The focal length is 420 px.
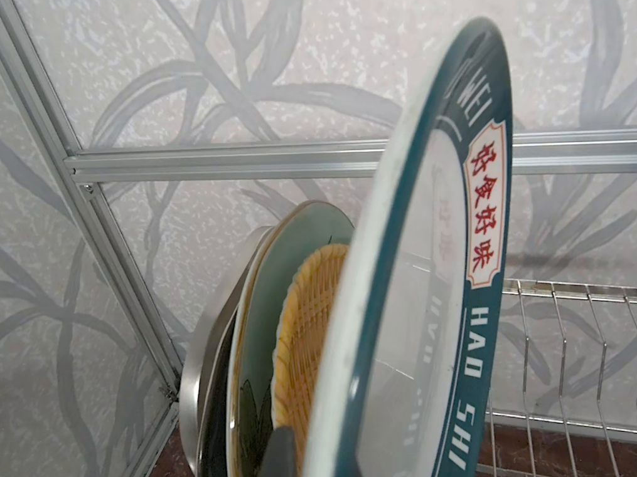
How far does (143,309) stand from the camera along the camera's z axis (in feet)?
2.238

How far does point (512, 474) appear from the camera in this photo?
1.773 feet

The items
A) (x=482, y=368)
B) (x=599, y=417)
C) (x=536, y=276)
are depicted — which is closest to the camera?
(x=482, y=368)

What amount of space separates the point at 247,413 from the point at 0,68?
0.498 meters

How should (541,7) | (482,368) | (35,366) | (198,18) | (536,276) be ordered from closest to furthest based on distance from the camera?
(482,368) < (541,7) < (198,18) < (536,276) < (35,366)

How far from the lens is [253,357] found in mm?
194

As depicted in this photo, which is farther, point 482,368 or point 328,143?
point 328,143

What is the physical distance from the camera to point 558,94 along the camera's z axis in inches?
15.01

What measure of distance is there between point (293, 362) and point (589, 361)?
503 mm

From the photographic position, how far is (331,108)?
1.442ft

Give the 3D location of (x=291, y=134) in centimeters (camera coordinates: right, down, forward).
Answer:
(-3.0, -11.0, 46.8)

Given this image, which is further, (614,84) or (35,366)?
(35,366)

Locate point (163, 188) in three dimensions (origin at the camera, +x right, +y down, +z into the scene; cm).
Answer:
(-20.4, -6.2, 55.4)

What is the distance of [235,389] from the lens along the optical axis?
18.0cm

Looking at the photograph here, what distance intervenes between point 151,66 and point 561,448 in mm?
669

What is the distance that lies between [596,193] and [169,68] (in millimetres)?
466

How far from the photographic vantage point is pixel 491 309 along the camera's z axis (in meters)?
0.223

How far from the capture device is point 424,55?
390 millimetres

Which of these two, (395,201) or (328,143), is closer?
(395,201)

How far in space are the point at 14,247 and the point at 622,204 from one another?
675 millimetres

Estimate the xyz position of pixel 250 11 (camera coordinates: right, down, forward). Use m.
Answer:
(-0.067, -0.209, 0.404)

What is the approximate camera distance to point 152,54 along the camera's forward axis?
451 millimetres

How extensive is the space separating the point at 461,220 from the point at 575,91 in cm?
27.0
